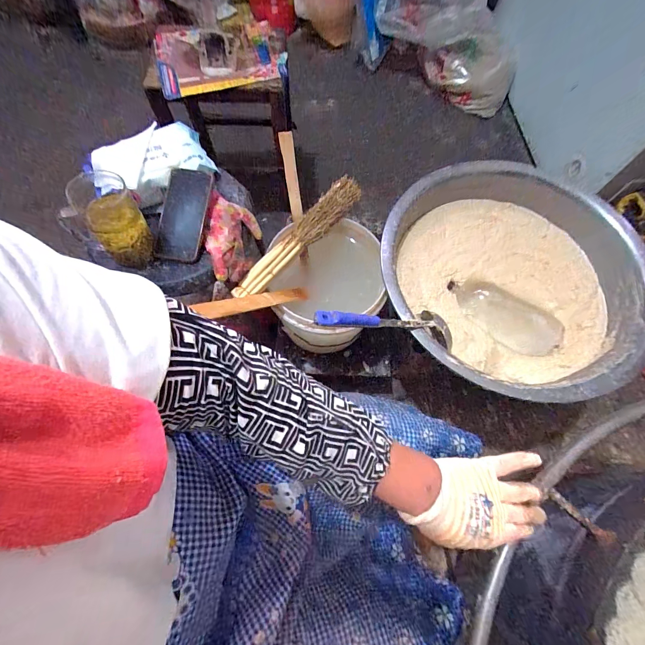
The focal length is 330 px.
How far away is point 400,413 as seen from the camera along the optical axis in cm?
45.6

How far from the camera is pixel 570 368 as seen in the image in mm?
673

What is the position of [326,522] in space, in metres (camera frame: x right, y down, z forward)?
(0.005, 0.263, 0.434)

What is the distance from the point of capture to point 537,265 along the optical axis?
0.75 metres

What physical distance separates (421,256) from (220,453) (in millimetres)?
575

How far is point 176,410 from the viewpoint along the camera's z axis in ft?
0.77

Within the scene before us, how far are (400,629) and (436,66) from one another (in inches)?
66.53

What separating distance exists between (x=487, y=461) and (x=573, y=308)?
523mm

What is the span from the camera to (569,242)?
76.3cm

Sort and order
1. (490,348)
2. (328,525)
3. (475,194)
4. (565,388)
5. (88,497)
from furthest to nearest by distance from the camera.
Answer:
(475,194) > (490,348) > (565,388) > (328,525) > (88,497)

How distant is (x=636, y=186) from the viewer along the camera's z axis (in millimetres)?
951

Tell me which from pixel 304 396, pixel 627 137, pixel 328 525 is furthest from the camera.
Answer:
pixel 627 137

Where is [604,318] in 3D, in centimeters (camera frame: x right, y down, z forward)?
(59.4, -0.8, 69.6)

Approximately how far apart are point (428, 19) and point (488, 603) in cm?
179.9

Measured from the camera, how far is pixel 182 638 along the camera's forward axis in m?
0.32

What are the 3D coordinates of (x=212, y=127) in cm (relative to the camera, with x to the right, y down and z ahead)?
(-34.6, -61.3, 103.6)

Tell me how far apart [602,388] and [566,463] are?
0.844 feet

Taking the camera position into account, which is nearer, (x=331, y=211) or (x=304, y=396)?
(x=304, y=396)

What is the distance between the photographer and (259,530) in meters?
0.38

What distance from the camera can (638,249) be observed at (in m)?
0.70

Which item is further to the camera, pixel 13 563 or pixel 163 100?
pixel 163 100

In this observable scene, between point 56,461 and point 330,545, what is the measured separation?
388 mm

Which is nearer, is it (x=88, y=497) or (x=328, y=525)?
(x=88, y=497)
